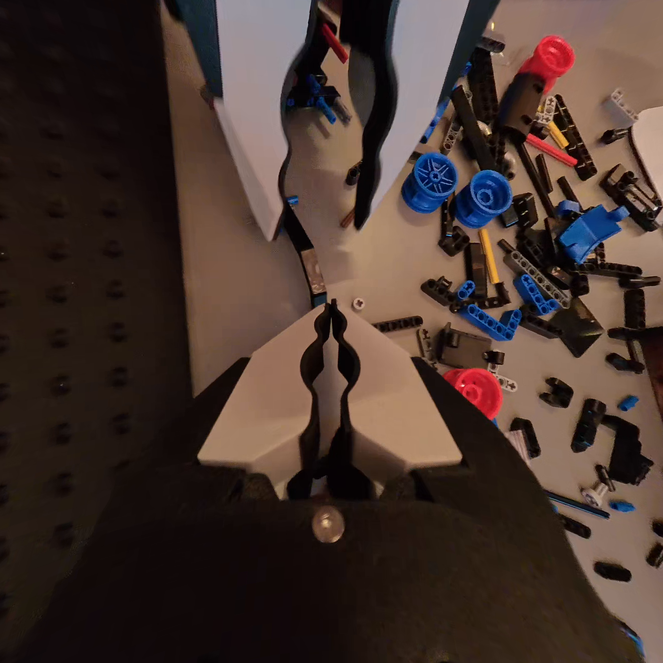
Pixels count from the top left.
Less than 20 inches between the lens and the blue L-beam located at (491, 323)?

Yep

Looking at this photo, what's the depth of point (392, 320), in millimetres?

172

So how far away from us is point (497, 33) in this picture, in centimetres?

20.8

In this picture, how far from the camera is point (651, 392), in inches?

8.0

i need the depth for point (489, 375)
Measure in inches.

6.4

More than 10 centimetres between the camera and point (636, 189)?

Yep

